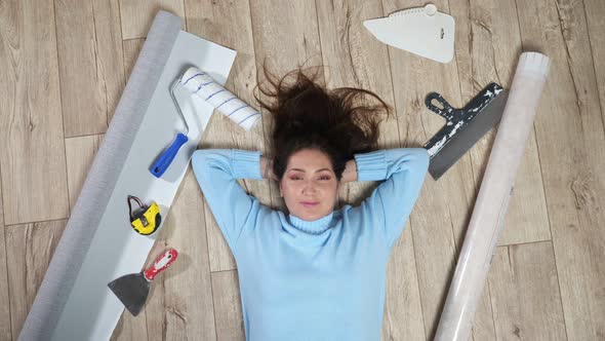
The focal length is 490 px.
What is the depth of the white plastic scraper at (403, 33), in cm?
167.4
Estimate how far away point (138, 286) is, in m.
1.547
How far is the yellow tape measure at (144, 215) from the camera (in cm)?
154.3
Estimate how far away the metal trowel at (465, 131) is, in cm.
164.4
